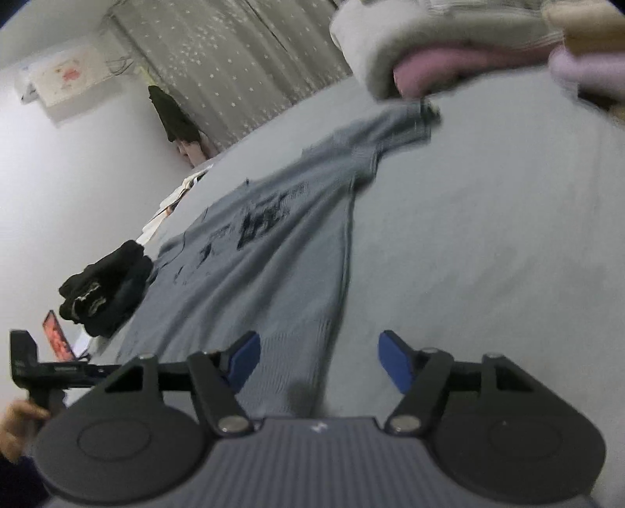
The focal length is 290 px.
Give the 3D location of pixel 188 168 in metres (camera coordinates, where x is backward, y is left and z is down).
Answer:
(-2.544, 1.284, -0.990)

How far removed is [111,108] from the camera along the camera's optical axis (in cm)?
183.5

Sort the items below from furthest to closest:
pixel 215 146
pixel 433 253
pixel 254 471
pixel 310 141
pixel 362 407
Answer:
1. pixel 215 146
2. pixel 310 141
3. pixel 433 253
4. pixel 362 407
5. pixel 254 471

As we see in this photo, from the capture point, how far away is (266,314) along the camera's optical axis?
24.1 centimetres

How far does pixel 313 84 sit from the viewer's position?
2.090 m

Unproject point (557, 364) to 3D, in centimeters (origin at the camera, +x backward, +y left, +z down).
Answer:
(-9.3, -10.7, 4.3)

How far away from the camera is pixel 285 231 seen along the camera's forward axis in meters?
0.329

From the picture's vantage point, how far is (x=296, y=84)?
2.109 metres

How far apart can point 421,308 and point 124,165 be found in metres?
2.588

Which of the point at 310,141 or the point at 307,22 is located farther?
the point at 307,22

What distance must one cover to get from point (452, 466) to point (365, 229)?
222 millimetres

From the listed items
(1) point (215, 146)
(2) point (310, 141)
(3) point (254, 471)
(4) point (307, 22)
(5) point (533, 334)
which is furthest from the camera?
(1) point (215, 146)

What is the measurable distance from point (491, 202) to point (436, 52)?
1.240ft

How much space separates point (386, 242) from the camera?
223 millimetres

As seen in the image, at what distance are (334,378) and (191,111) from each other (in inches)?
118.47

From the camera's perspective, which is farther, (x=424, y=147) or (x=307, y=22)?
(x=307, y=22)

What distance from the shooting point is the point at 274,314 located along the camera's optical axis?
235mm

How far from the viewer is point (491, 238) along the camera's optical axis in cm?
16.4

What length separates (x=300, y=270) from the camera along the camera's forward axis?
0.258 meters

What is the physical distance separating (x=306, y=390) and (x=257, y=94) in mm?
2671

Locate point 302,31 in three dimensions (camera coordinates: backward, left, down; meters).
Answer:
(-1.769, 0.133, -1.913)

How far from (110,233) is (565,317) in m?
2.360

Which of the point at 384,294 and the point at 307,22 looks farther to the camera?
the point at 307,22
